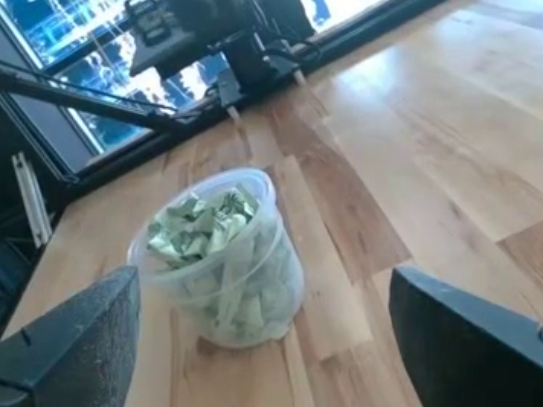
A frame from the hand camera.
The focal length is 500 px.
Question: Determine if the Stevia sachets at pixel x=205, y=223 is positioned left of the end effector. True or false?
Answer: True

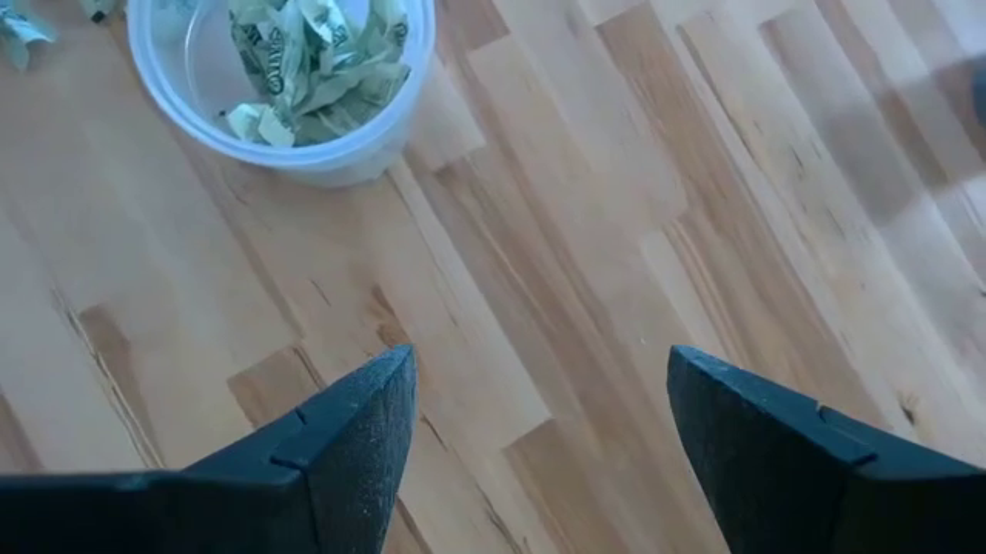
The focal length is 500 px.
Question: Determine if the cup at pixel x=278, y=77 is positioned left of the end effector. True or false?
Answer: True

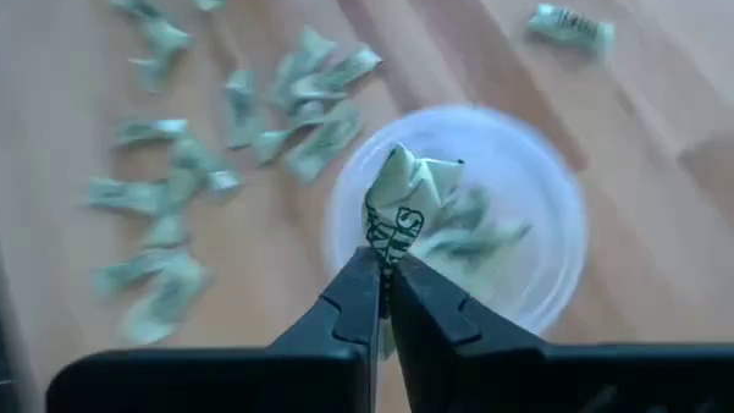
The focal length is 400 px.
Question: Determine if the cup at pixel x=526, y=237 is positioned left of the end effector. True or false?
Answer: False

